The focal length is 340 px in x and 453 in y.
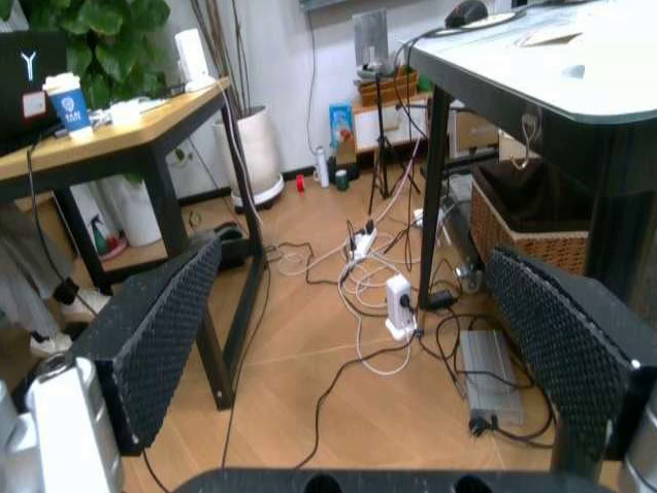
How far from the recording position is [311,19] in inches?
93.43

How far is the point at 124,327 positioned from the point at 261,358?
4.205 ft

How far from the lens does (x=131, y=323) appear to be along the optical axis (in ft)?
0.295

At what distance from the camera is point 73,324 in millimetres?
1485

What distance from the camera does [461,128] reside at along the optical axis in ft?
6.987

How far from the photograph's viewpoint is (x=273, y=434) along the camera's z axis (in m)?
1.051

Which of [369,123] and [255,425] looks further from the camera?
[369,123]

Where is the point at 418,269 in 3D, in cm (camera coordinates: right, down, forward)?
(41.7, 7.9, 154.1)

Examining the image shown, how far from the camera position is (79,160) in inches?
33.41

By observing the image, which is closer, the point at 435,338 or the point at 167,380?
the point at 167,380

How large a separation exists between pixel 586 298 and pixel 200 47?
147.6cm

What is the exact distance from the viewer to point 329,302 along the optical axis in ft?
4.875

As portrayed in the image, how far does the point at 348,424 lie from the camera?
3.379 ft

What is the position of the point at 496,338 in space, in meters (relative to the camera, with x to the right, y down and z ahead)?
(0.553, 0.226, 1.091)

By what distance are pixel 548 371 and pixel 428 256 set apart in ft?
3.334

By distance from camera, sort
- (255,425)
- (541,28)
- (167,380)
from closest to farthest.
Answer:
1. (167,380)
2. (541,28)
3. (255,425)

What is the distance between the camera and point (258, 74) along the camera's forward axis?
8.207 feet

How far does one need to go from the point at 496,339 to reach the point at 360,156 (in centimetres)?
168.3

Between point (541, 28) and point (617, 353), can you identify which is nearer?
point (617, 353)

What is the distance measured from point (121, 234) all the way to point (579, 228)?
267.7 cm

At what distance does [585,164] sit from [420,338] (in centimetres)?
103.5

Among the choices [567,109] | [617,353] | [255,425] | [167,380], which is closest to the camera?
[617,353]

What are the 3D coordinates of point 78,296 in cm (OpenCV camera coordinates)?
(-109.5, 16.5, 145.3)
